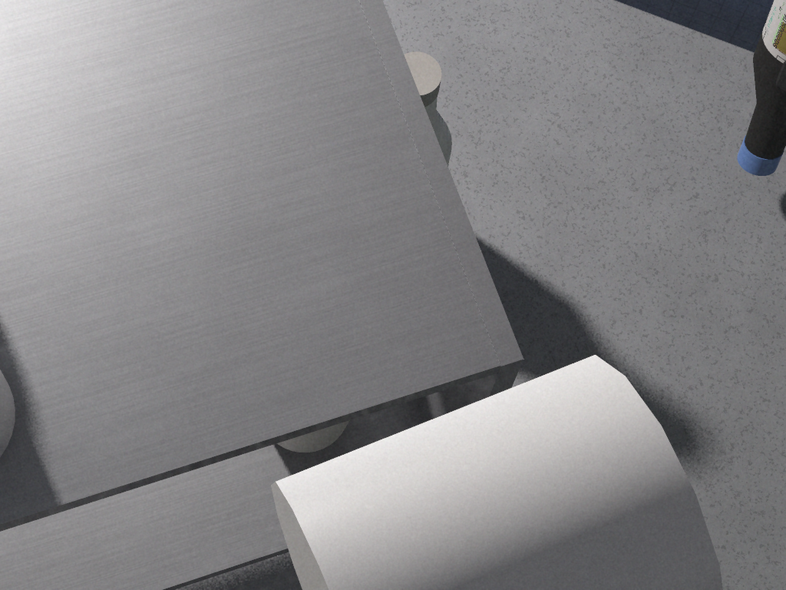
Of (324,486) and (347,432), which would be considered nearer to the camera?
(324,486)

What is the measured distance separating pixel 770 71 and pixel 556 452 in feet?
2.325

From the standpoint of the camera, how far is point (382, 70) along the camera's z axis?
70.6 centimetres

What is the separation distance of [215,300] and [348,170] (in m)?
0.082

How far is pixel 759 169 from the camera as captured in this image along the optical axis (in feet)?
3.780

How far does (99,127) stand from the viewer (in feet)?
2.258

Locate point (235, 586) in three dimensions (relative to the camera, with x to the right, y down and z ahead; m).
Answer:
(-0.106, 0.195, 1.066)

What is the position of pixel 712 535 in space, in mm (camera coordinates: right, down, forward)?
(223, 167, 1108)

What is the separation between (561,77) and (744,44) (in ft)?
0.604

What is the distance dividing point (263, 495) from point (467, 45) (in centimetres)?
49.7

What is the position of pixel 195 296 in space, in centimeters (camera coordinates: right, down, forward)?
(-8.2, 0.0, 66.3)

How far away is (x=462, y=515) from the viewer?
41.5cm

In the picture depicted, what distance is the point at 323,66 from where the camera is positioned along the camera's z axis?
27.76 inches

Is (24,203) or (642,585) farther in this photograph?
(24,203)

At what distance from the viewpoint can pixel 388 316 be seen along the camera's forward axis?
2.181 ft

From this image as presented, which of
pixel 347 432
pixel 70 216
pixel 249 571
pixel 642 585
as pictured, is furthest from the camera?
pixel 249 571

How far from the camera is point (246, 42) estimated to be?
0.707m

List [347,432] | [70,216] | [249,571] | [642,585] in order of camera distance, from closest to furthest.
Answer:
[642,585] < [70,216] < [347,432] < [249,571]

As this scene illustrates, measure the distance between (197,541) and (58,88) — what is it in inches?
10.82

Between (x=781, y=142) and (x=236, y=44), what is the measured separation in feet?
1.796

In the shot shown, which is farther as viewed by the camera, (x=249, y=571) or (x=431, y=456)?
(x=249, y=571)

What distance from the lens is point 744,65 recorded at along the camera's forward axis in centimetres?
124.4

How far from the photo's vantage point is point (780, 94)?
1080mm
